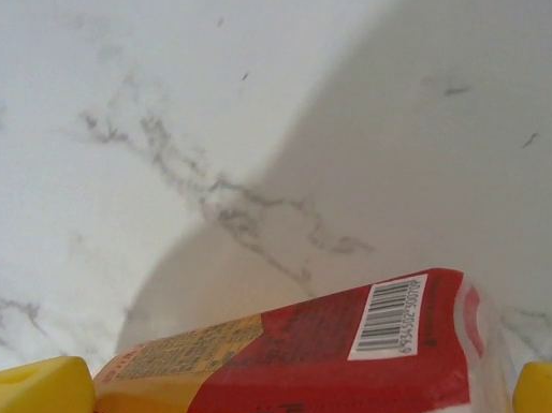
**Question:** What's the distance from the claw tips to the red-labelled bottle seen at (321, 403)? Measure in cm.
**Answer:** 3.0 cm

